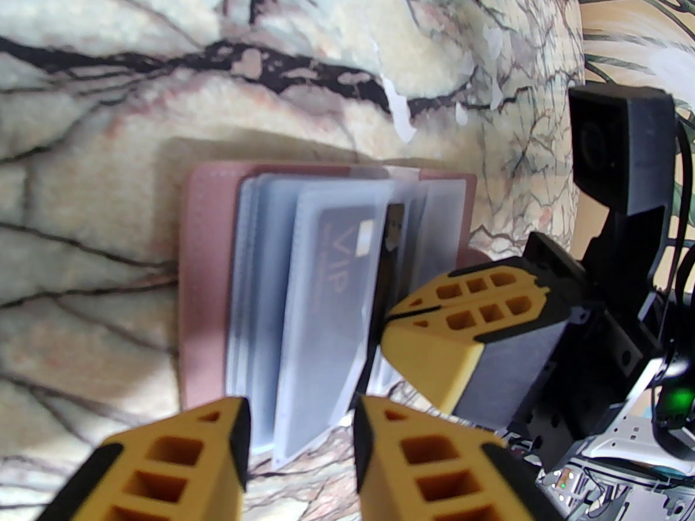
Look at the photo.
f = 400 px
Prompt: Sideways move to line up with the black credit card near (338, 268), please.
Response: 0.017m to the right

Prompt: Along the tool's pointing axis, how far past the tip is the black credit card near (338, 268)?
Response: 0.034m

